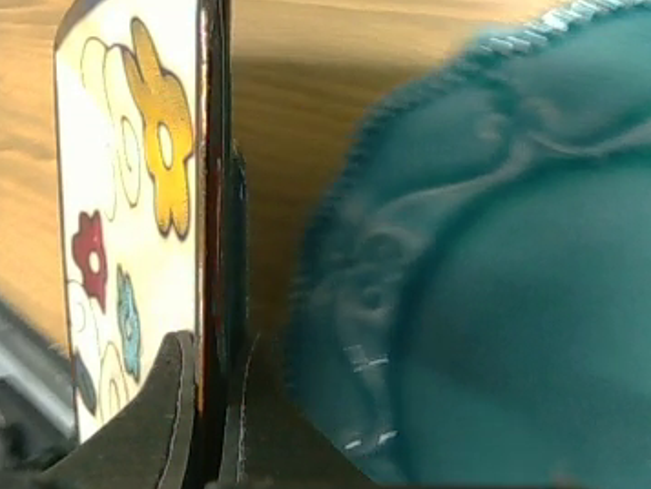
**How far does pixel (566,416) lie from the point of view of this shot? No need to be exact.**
19 centimetres, roughly.

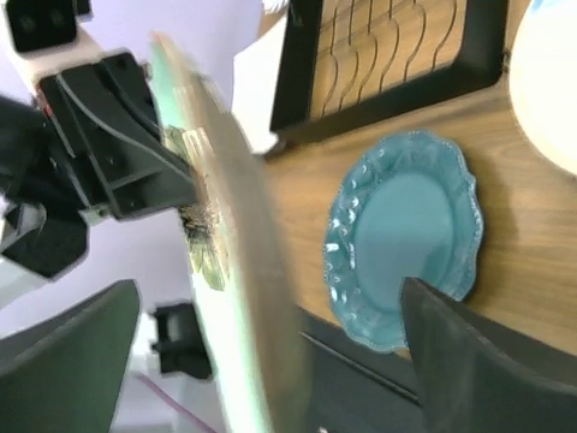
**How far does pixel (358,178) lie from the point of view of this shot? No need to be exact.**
50 centimetres, roughly.

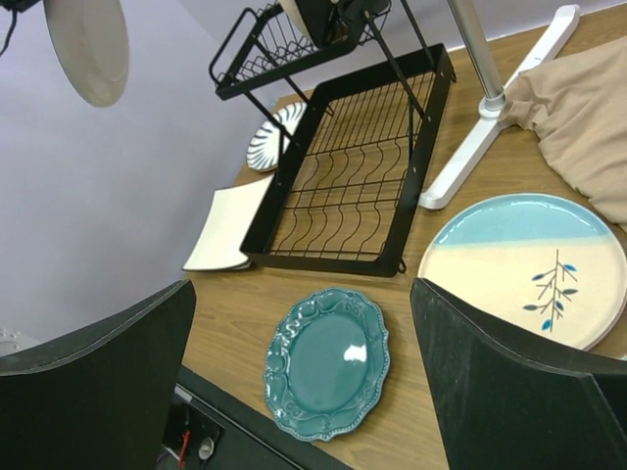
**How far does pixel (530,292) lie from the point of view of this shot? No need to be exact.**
40 centimetres, roughly.

